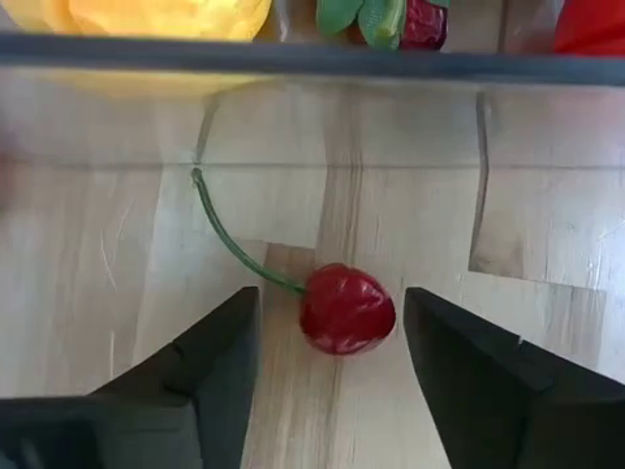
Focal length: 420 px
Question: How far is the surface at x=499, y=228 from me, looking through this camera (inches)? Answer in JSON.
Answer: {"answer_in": 4.8}

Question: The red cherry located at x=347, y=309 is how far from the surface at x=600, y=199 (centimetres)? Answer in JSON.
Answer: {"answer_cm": 8.6}

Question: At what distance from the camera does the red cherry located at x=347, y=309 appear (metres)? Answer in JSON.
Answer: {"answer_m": 0.103}

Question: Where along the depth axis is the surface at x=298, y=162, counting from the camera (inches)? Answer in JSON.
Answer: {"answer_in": 4.6}

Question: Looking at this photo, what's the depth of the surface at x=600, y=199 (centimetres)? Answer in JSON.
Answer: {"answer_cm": 12.7}

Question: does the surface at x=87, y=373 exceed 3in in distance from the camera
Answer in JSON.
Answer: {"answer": true}

